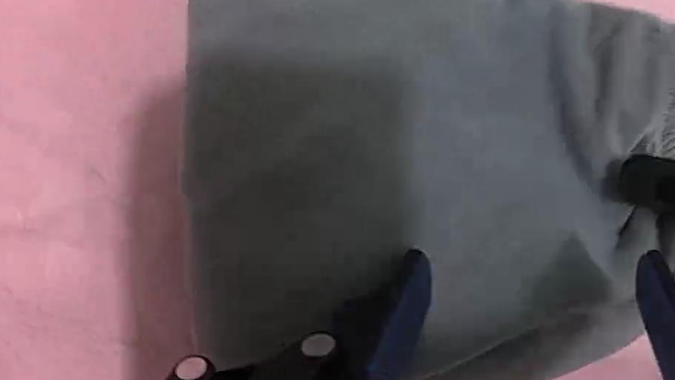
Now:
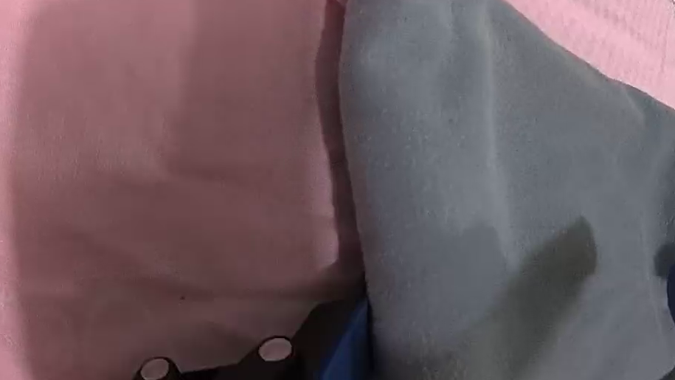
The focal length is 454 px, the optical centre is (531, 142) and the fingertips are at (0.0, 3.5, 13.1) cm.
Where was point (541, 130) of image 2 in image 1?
[385, 27]
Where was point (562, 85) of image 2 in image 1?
out of view
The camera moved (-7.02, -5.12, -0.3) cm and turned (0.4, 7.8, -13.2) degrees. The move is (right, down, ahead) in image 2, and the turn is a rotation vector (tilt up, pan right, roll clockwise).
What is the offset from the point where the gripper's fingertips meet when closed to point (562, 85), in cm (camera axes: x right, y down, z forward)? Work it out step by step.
Match in image 1: out of view, so can't triangulate
Depth: about 15.2 cm
Right of the camera = (x - centre x) * depth / focal length = (562 - 531) * 15.2 / 454 = 1.0 cm
Down from the camera = (y - centre y) * depth / focal length = (85 - 142) * 15.2 / 454 = -1.9 cm
From the fingertips = (right, down, depth) - fingertips = (1.0, -1.9, 15.2) - (0.0, 3.5, 13.1) = (1.0, -5.4, 2.1) cm
If I closed now, would that point be between the fingertips? no
